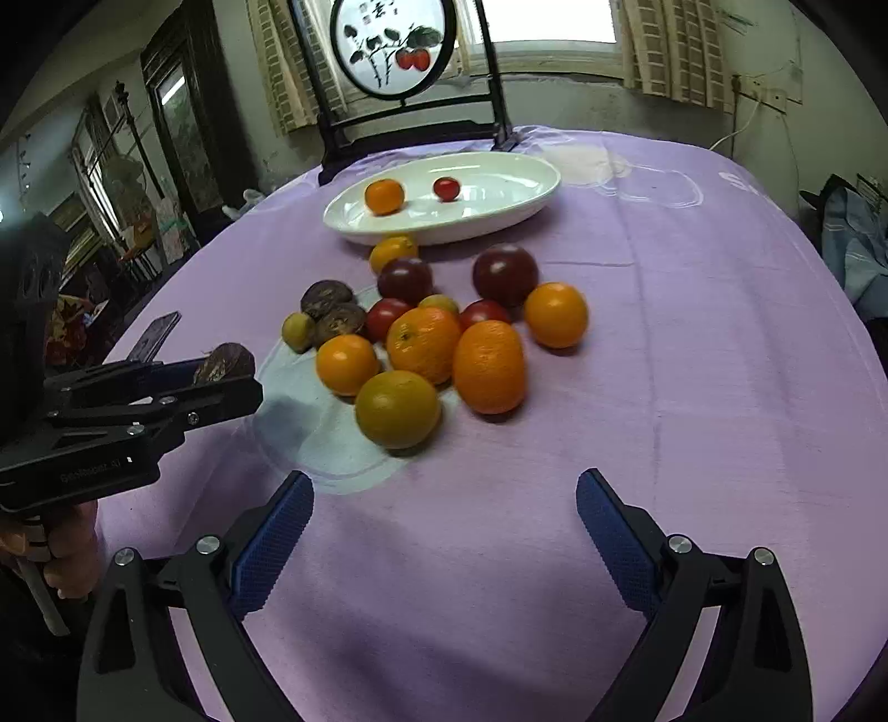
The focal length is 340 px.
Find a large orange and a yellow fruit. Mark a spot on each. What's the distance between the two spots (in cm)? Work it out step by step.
Large orange: pixel (488, 359), depth ~ 15.1 cm
Yellow fruit: pixel (395, 407), depth ~ 14.9 cm
Gap across the image ~ 4.6 cm
Depth gap = 15.1 - 14.9 = 0.2 cm
Distance = sqrt(gap across the image**2 + depth gap**2) = sqrt(4.6**2 + 0.2**2) = 4.6 cm
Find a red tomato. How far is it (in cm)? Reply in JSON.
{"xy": [387, 311], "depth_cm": 20.6}
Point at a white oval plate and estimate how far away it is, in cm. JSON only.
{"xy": [504, 189], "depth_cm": 35.0}
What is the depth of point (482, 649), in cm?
10.2
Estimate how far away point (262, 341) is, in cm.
25.5
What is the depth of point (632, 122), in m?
0.744
